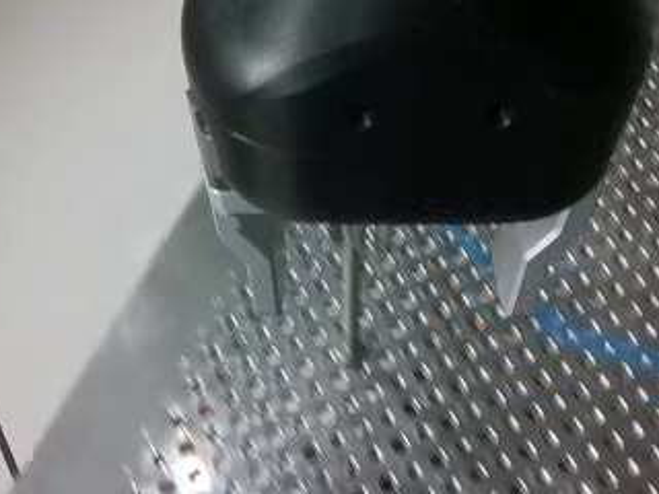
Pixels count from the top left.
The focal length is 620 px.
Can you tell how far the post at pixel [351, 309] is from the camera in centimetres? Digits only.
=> 31.9
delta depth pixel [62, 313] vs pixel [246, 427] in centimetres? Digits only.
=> 5.4
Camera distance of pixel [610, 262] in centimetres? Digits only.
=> 37.2
